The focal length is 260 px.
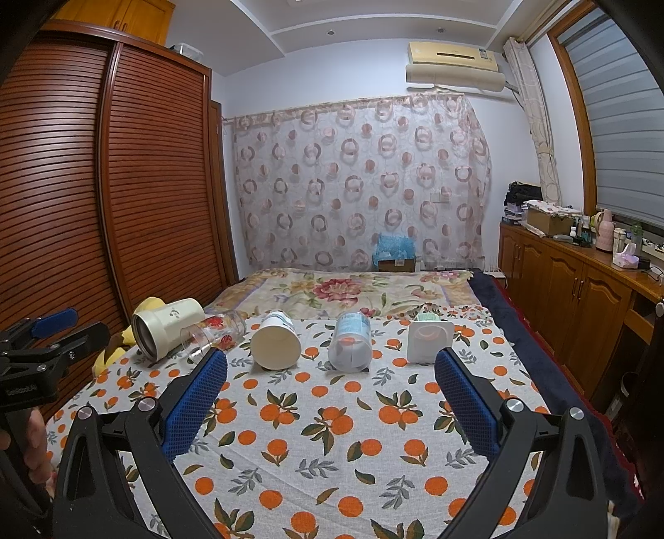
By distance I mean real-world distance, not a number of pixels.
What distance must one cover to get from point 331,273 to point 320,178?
38.89 inches

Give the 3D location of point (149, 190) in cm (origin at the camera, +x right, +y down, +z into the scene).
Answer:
(-79.4, -39.0, 86.9)

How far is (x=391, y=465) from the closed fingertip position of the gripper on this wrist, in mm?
159

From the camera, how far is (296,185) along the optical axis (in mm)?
2161

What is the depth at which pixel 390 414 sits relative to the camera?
0.252m

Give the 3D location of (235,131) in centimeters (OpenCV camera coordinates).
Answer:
(-92.2, -145.1, 207.5)

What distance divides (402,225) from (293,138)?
124.0 centimetres

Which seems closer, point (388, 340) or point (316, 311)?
point (388, 340)

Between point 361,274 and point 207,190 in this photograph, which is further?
point 361,274

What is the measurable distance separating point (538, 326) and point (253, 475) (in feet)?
6.024

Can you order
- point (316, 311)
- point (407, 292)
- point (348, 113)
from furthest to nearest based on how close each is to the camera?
point (348, 113)
point (407, 292)
point (316, 311)

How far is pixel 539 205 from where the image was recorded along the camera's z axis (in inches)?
49.97

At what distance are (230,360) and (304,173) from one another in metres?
2.042

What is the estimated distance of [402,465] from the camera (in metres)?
0.185

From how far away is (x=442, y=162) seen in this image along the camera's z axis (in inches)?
72.03

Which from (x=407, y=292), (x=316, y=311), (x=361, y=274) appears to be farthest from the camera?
(x=361, y=274)

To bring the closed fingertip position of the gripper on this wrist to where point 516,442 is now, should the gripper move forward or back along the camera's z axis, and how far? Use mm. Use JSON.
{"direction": "back", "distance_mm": 84}

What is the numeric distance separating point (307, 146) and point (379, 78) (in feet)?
3.021

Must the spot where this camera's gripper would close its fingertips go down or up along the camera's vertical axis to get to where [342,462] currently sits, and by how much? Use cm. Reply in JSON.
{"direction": "down", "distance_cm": 13.7}

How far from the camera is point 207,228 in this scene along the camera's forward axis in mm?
1313

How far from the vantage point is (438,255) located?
207.7 cm

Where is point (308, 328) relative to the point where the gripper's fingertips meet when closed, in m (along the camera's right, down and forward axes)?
(-0.040, 0.052, 0.328)

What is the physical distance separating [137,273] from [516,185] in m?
2.546

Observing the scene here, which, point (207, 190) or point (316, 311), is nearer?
point (316, 311)

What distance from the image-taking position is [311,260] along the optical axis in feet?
7.719

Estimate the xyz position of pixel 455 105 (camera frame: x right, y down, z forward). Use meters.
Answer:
(1.069, -1.496, 1.619)

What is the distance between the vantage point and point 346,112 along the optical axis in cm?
186.6
